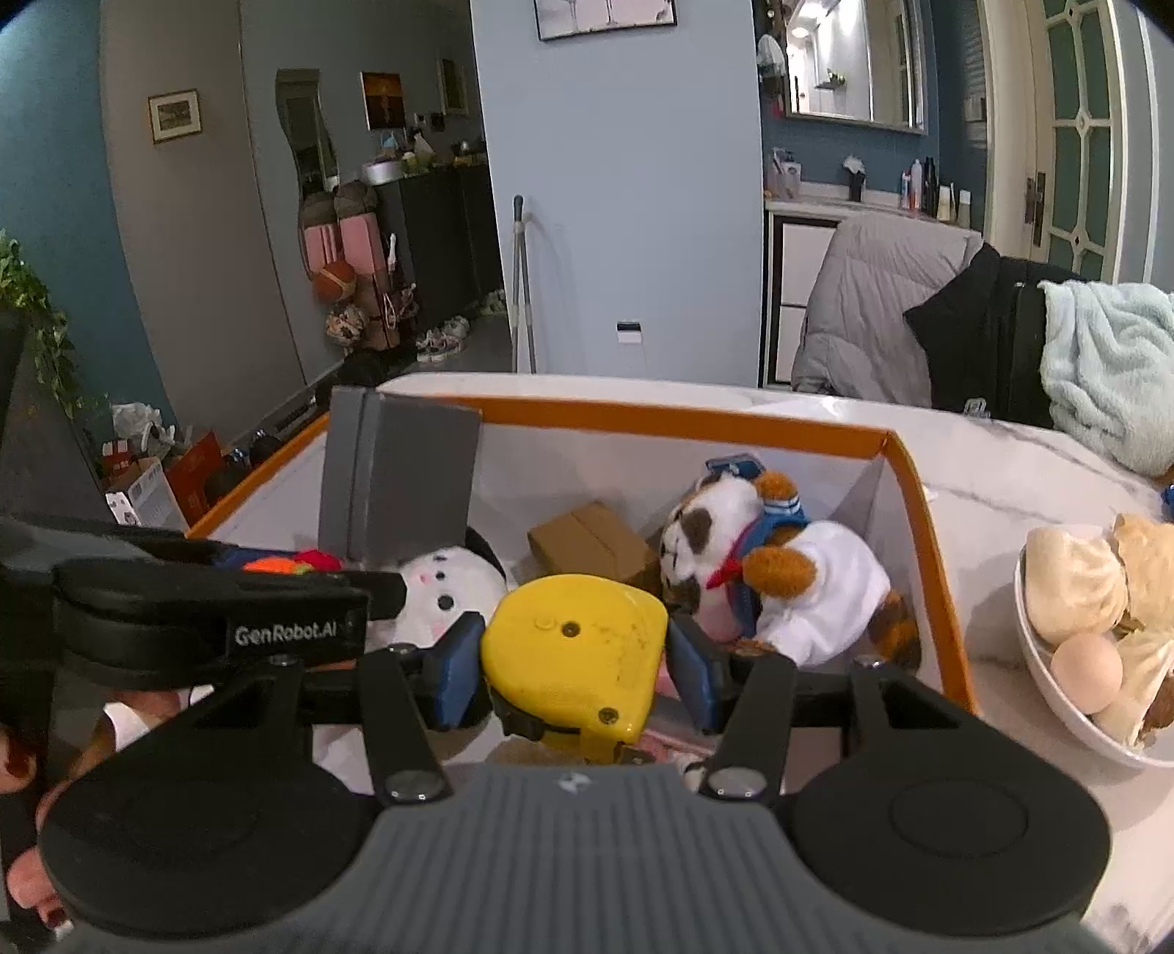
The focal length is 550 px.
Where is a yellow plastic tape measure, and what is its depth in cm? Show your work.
Position in the image: (575, 657)
Endpoints: (481, 641), (655, 685)
Size in pixels = √((655 − 481)² + (685 − 641)²) = 179 px
Real size ≈ 4.2 cm
Depth = focal length × real size / size in pixels = 550 × 4.2 / 179 = 12.9 cm
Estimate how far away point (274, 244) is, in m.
2.08
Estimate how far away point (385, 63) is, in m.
2.39
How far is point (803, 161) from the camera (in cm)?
174.2
